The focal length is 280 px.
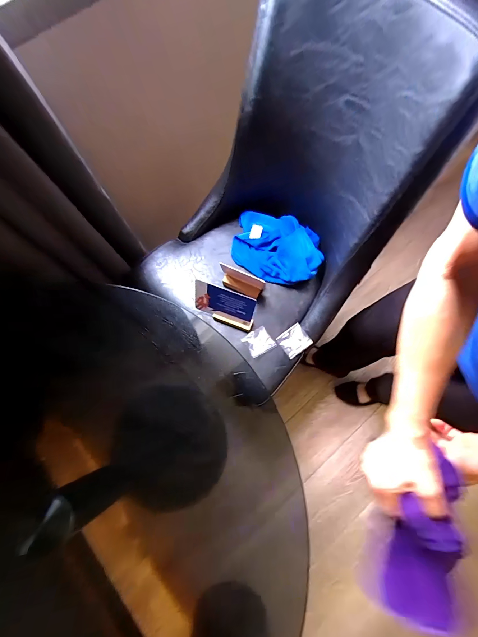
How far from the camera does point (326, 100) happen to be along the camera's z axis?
0.515 m

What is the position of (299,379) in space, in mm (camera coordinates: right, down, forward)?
(244, 244, 1130)

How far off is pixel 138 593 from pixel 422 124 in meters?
1.509

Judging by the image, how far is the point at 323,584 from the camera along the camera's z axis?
947 millimetres

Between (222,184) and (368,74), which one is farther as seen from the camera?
(222,184)

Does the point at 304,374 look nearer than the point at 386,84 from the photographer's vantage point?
No

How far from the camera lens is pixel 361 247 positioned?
59.0cm

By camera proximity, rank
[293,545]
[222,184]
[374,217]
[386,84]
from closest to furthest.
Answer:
1. [386,84]
2. [374,217]
3. [222,184]
4. [293,545]

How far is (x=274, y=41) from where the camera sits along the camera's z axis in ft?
1.600

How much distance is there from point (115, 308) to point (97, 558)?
927 millimetres

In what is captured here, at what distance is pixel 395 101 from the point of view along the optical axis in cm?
44.5

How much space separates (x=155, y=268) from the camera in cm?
76.6

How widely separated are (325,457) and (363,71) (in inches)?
44.27

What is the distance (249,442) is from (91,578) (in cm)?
70.8

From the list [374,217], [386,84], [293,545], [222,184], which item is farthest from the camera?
[293,545]

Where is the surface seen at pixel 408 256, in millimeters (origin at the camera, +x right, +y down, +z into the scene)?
(730, -265, 1213)

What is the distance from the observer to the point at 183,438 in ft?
3.763

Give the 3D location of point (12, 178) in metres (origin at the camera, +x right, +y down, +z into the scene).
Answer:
(-0.365, -0.225, 0.455)

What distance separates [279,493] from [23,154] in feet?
4.111

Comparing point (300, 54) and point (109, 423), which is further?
point (109, 423)

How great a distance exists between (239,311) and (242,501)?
32.86 inches

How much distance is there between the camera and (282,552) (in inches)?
40.40

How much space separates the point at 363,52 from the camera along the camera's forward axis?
438mm
